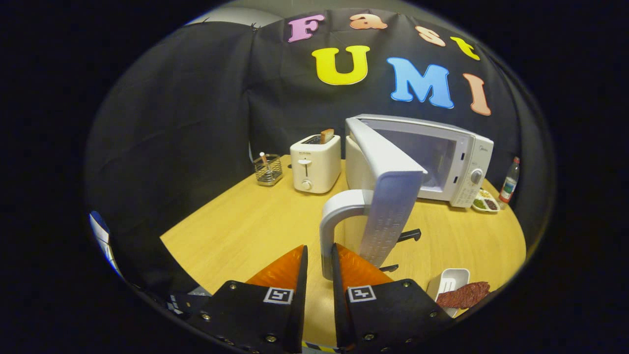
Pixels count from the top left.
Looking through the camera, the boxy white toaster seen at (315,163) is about 45 centimeters away.
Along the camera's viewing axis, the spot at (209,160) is 72 centimeters out.
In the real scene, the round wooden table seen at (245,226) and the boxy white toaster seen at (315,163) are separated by 28 centimeters, point to point.
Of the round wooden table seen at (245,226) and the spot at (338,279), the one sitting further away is the round wooden table seen at (245,226).
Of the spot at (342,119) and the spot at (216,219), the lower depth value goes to the spot at (216,219).
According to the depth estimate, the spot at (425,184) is 41 centimeters from the camera.
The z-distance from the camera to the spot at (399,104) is 64 centimeters.
